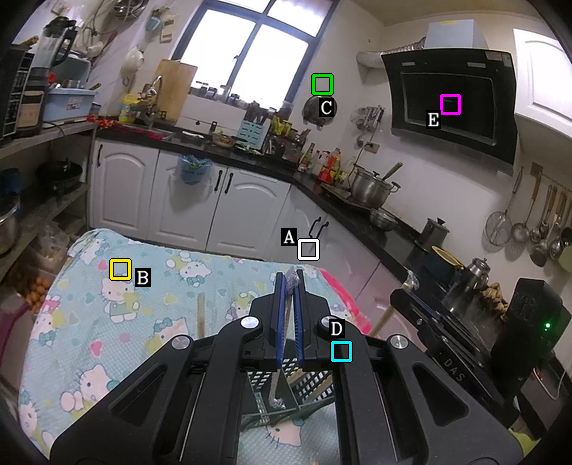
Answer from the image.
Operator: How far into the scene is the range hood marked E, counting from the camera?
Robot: It's about 30.7 inches away.
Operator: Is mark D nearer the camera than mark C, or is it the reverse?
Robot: Mark D, I think.
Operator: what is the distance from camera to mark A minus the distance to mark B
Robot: 28.5 inches, approximately.
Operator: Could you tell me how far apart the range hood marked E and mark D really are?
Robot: Looks like 51.9 inches.
